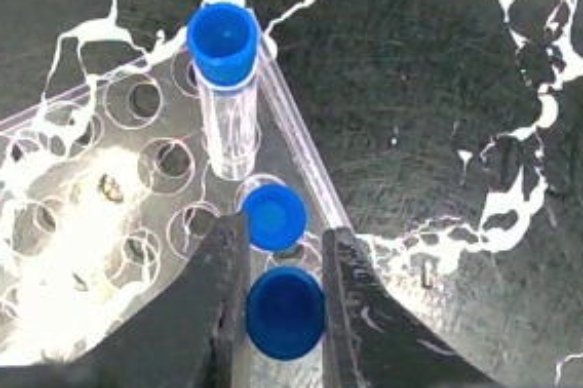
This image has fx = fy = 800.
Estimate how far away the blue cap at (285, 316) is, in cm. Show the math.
True span ≈ 1.5 cm
Edges: (285, 267), (285, 360)
Span in pixels = 360 - 267 = 93 px
Distance from the camera = focal length · true span / span in pixels = 800 · 1.5 / 93 = 12.9 cm
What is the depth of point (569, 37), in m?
0.24
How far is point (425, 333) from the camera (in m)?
0.10
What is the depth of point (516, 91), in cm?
24.2
